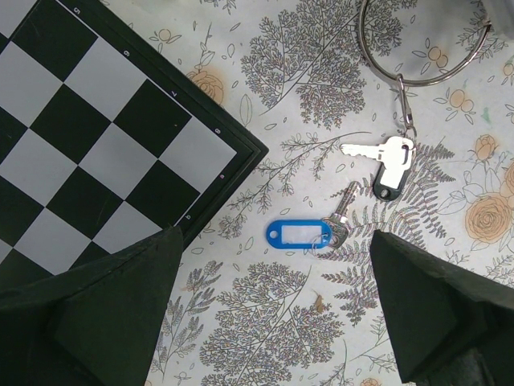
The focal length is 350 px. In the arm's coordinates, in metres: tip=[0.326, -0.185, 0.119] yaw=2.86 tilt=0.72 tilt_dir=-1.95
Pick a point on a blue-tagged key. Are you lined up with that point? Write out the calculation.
Blue-tagged key: pixel (290, 233)
Where the gripper would land if lowered straight down: (263, 200)
Gap right in the image ≈ 0.020 m
Gap up in the image ≈ -0.025 m
Image right, in the arm's axes = (cos(yaw), sin(yaw)) = (cos(2.86), sin(2.86)) = (-0.961, 0.278)
Image up, in the arm's axes = (-sin(yaw), cos(yaw)) = (-0.278, -0.961)
Move = gap right × image right + gap up × image up = 0.020 × (-0.961, 0.278) + (-0.025) × (-0.278, -0.961) = (-0.012, 0.030) m
Target = tip + move = (0.326, -0.185) + (-0.012, 0.030) = (0.314, -0.155) m
Distance to move = √((-0.012)² + 0.030²) = 0.032 m
Lined up (within 0.02 m)? 0.032 ≥ 0.02, so no
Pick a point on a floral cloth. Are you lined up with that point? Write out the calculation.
Floral cloth: pixel (505, 207)
Where the gripper would land if lowered straight down: (263, 200)
Gap right in the image ≈ 0.193 m
Gap up in the image ≈ -0.008 m
Image right, in the arm's axes = (cos(yaw), sin(yaw)) = (cos(2.86), sin(2.86)) = (-0.961, 0.278)
Image up, in the arm's axes = (-sin(yaw), cos(yaw)) = (-0.278, -0.961)
Move = gap right × image right + gap up × image up = 0.193 × (-0.961, 0.278) + (-0.008) × (-0.278, -0.961) = (-0.183, 0.061) m
Target = tip + move = (0.326, -0.185) + (-0.183, 0.061) = (0.143, -0.124) m
Distance to move = √((-0.183)² + 0.061²) = 0.193 m
Lined up (within 0.02 m)? 0.193 ≥ 0.02, so no
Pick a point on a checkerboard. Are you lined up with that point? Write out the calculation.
Checkerboard: pixel (91, 153)
Where the gripper would land if lowered straight down: (263, 200)
Gap right in the image ≈ -0.110 m
Gap up in the image ≈ 0.035 m
Image right, in the arm's axes = (cos(yaw), sin(yaw)) = (cos(2.86), sin(2.86)) = (-0.961, 0.278)
Image up, in the arm's axes = (-sin(yaw), cos(yaw)) = (-0.278, -0.961)
Move = gap right × image right + gap up × image up = -0.110 × (-0.961, 0.278) + 0.035 × (-0.278, -0.961) = (0.096, -0.064) m
Target = tip + move = (0.326, -0.185) + (0.096, -0.064) = (0.422, -0.249) m
Distance to move = √(0.096² + (-0.064)²) = 0.115 m
Lined up (within 0.02 m)? 0.115 ≥ 0.02, so no
